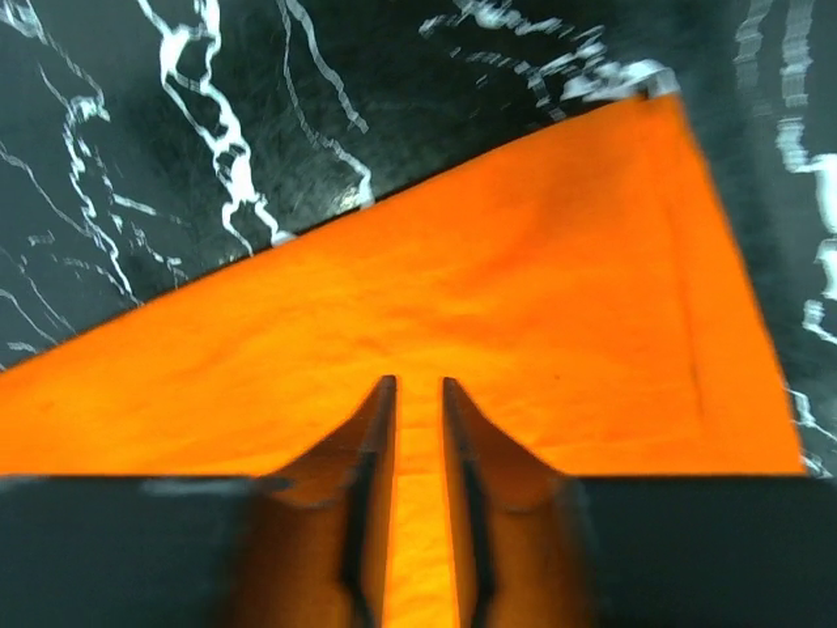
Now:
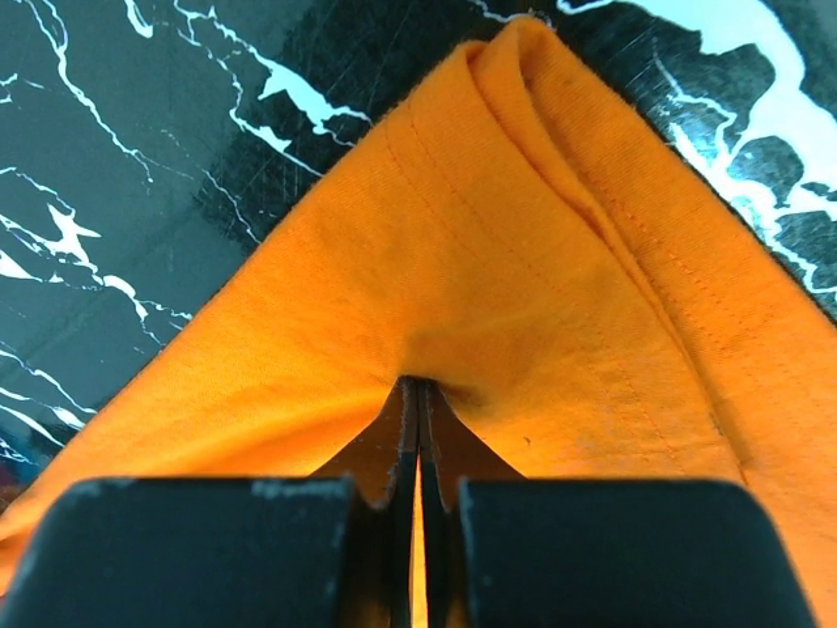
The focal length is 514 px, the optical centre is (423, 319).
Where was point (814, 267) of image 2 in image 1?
out of view
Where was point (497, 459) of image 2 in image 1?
on the gripper
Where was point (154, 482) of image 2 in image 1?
on the gripper
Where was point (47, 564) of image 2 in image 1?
on the gripper
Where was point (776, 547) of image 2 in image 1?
on the gripper
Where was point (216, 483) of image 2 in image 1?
on the gripper
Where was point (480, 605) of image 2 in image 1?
on the gripper
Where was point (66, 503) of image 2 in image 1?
on the gripper
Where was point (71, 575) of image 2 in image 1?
on the gripper
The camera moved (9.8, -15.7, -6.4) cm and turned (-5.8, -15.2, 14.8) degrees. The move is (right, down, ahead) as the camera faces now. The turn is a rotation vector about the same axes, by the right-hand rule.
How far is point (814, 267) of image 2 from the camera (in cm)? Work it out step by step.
Match in image 1: out of view, so can't triangulate
Depth ≈ 10.3 cm
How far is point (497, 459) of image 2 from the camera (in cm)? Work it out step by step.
Match in image 1: it moves with the camera, so can't triangulate
Depth ≈ 8.7 cm
